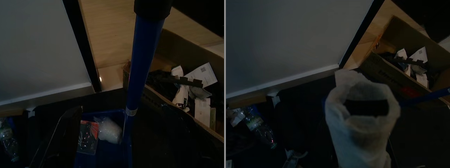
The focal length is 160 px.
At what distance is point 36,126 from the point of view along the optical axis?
0.648m

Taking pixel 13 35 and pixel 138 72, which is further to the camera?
pixel 13 35

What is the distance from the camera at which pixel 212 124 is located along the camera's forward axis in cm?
56.8

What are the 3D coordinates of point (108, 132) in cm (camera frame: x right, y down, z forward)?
(-1.4, 18.4, 59.9)

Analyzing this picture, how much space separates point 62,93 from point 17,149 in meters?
0.278

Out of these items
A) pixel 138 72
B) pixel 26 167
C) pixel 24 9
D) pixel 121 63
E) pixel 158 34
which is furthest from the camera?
pixel 121 63

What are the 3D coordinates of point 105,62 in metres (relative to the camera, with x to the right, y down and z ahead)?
(-0.036, -0.110, 0.820)

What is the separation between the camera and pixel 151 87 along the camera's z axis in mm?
680

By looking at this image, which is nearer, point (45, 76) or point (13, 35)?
point (13, 35)

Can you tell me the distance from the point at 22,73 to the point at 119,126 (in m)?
0.396

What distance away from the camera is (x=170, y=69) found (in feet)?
2.499

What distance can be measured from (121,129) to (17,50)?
1.463 feet

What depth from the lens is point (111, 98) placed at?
72.9 cm

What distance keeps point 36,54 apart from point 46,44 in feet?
0.176

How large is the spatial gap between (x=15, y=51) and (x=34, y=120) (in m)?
0.345

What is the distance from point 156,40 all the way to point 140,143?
572 mm

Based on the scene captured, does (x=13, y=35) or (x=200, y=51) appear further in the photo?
(x=200, y=51)

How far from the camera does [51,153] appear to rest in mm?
65

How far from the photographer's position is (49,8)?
1.166 ft

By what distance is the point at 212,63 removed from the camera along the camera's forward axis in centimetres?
61.3

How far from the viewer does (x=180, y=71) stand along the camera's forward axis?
670 mm

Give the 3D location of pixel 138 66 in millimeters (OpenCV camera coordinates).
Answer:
(23, -16, 142)

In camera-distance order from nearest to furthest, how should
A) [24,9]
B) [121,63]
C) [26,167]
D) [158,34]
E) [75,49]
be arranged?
1. [158,34]
2. [24,9]
3. [75,49]
4. [26,167]
5. [121,63]
